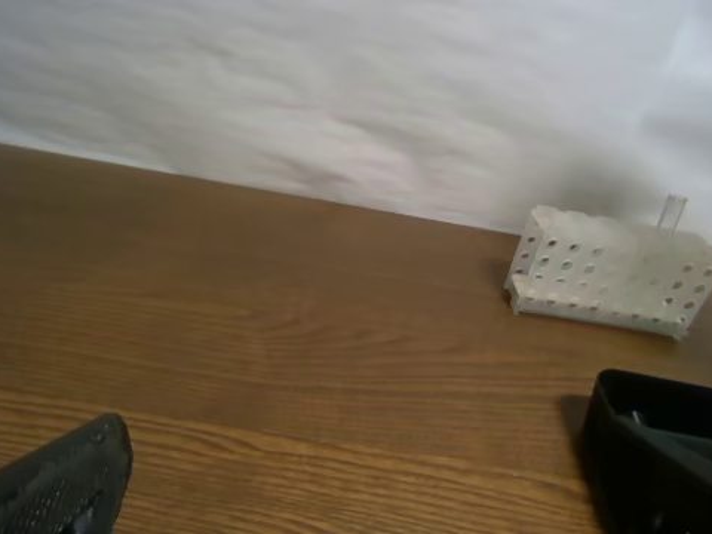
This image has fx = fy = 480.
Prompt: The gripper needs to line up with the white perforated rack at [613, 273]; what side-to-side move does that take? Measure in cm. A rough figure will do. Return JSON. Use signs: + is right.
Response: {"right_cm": 22}

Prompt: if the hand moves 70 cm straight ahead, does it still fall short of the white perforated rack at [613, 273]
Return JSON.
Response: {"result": false}

